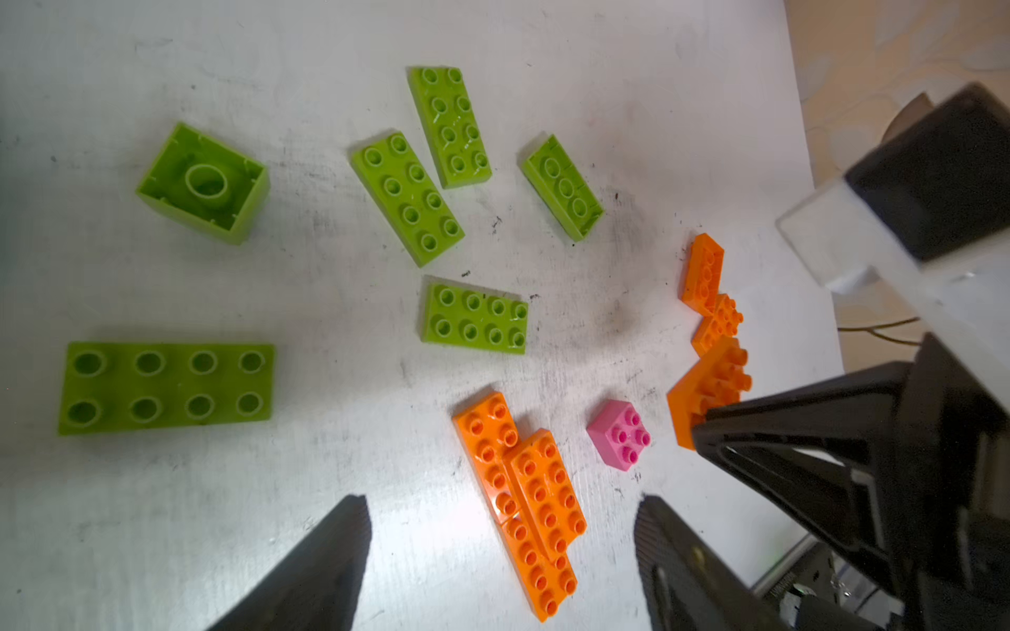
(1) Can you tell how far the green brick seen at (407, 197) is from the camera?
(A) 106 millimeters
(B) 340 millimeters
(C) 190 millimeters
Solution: (C) 190 millimeters
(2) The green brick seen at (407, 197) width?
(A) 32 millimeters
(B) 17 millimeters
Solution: (A) 32 millimeters
